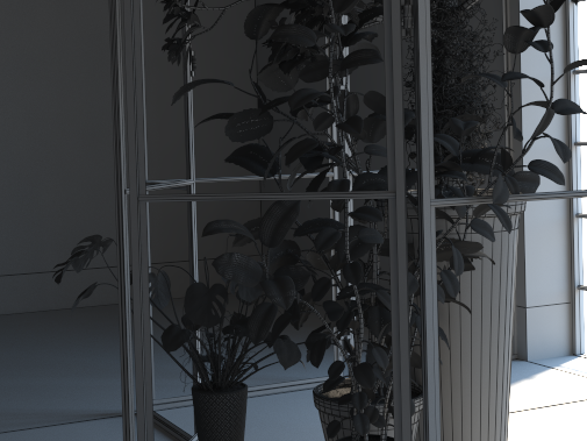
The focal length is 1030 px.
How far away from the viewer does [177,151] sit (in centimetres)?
879

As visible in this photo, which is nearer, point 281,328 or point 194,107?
point 281,328

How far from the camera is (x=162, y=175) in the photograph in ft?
28.7

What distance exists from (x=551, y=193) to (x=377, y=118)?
77 centimetres

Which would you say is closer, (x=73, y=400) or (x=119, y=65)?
(x=119, y=65)

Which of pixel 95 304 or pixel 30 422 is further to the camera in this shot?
pixel 95 304

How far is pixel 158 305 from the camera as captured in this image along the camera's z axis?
4208mm

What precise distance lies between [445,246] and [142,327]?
4.01ft

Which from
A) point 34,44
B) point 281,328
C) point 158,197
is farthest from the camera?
point 34,44

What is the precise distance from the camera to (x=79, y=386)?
569 cm

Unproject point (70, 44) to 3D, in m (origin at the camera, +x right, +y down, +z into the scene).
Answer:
(-1.83, -1.44, 8.31)

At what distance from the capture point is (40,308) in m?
8.32

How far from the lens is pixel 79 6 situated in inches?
328

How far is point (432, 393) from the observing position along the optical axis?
9.72 feet

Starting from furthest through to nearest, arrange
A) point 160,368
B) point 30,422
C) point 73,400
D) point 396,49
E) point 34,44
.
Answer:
point 34,44 > point 160,368 > point 73,400 > point 30,422 > point 396,49

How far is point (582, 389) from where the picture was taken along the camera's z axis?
5.45 metres

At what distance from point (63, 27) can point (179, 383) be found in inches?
148

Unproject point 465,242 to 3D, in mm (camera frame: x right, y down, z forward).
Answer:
(539, 68, 3289)

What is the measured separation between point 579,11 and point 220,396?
3458 millimetres

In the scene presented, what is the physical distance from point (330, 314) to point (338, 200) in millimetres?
429

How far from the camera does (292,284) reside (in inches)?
117

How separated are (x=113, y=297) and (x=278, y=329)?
214 inches

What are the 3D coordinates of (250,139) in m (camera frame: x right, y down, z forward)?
(-0.17, -0.31, 3.97)
